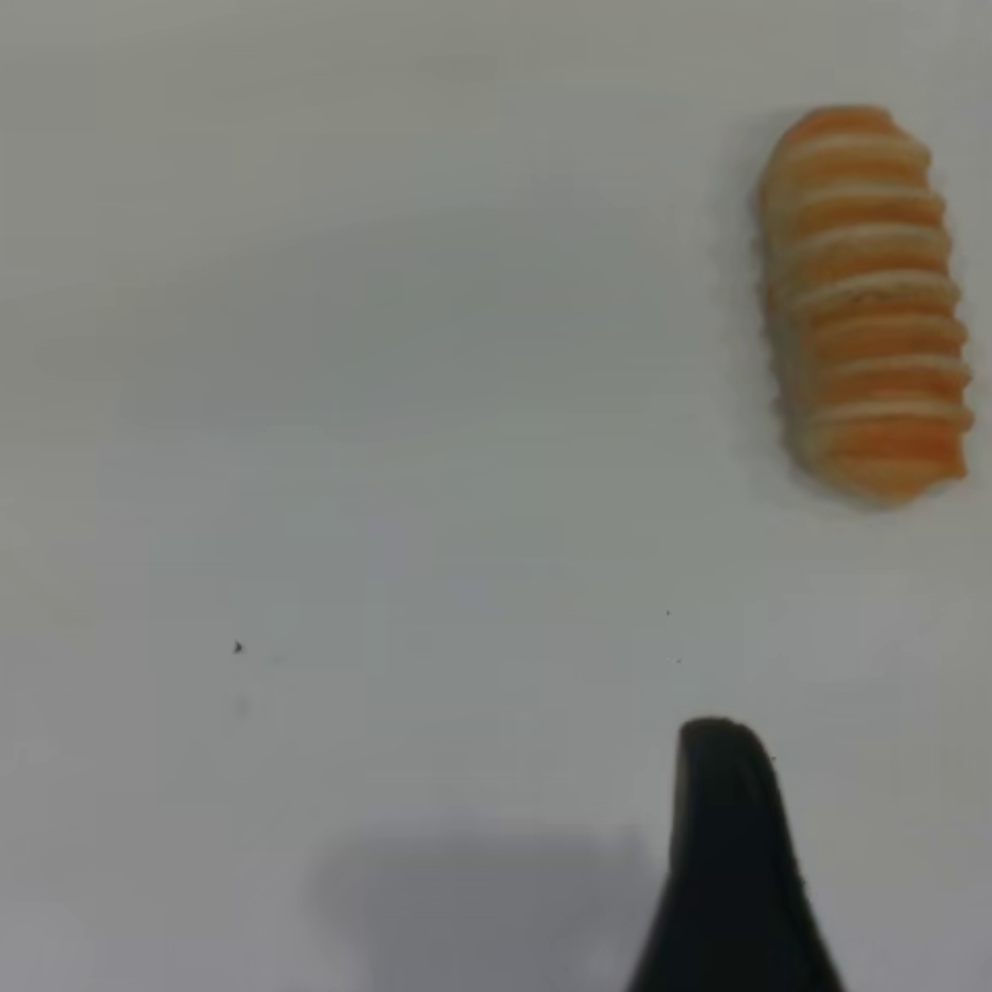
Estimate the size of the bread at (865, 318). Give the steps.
Real span ≈ 15.1 cm
Edges: (832, 107), (895, 503)
Apparent span = √((895 - 832)² + (503 - 107)²) = 401 px
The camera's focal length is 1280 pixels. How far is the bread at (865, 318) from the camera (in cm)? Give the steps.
Distance from the camera = focal length × real span / apparent span = 1280 × 15.1 / 401 = 48.2 cm
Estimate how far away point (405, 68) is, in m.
0.519
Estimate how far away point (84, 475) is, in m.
0.475
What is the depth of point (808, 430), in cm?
45.3
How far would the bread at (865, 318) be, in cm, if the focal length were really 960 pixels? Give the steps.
Distance from the camera = focal length × real span / apparent span = 960 × 15.1 / 401 = 36.1 cm
